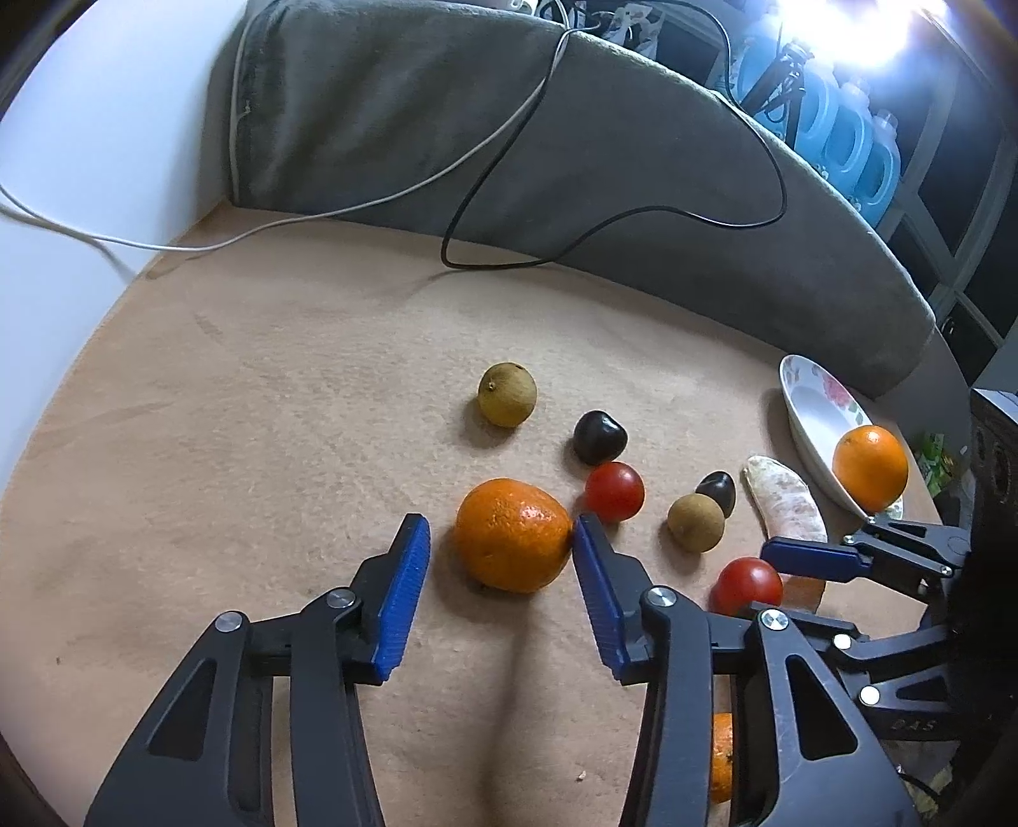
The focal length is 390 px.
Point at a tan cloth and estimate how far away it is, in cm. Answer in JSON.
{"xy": [245, 432], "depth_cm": 13.4}
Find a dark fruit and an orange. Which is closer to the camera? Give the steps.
Dark fruit: pixel (599, 437), depth ≈ 16.8 cm
Orange: pixel (510, 532), depth ≈ 11.3 cm
Depths: 11.3 < 16.8
Answer: orange
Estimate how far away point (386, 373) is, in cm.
17.5
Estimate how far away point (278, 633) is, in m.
0.065
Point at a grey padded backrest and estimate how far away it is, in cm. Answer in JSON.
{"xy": [814, 280], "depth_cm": 27.9}
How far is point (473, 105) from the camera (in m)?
0.202
